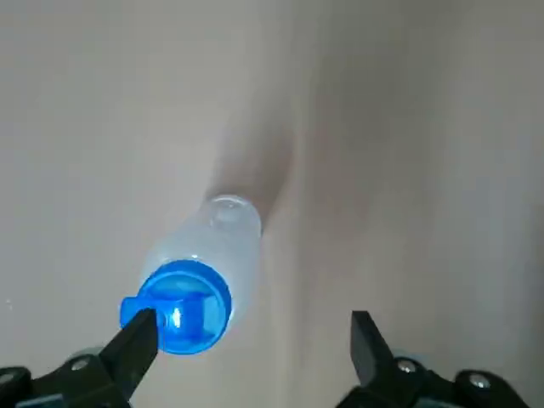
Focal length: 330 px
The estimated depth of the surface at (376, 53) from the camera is 412 mm.
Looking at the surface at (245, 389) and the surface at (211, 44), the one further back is the surface at (245, 389).
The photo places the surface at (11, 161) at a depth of 422 mm.
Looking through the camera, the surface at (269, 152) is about 429 mm away.
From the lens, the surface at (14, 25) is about 397 mm away.
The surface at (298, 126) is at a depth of 424 mm.
